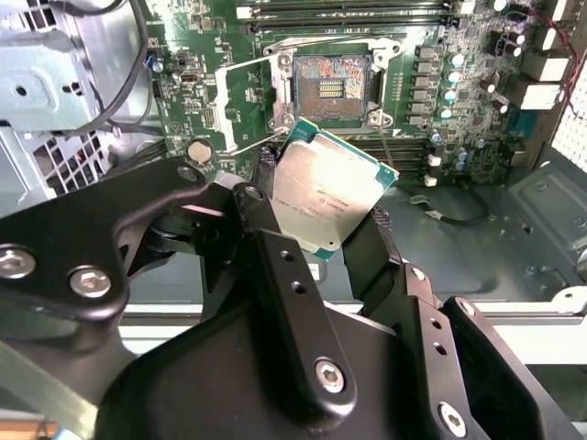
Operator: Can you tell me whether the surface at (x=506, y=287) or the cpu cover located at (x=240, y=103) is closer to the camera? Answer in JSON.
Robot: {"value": "surface at (x=506, y=287)"}
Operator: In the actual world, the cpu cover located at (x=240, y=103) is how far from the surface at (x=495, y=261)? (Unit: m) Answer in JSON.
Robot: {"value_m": 0.227}
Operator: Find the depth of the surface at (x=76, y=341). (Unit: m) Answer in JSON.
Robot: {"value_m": 0.059}
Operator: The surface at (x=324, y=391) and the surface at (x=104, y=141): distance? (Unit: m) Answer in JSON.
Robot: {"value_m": 0.339}
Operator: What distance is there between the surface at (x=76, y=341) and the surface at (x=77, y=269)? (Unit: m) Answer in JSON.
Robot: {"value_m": 0.012}
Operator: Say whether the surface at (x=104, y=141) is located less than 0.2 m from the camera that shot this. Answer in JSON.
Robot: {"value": false}
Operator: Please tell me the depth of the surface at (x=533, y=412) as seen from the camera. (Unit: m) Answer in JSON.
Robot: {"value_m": 0.082}
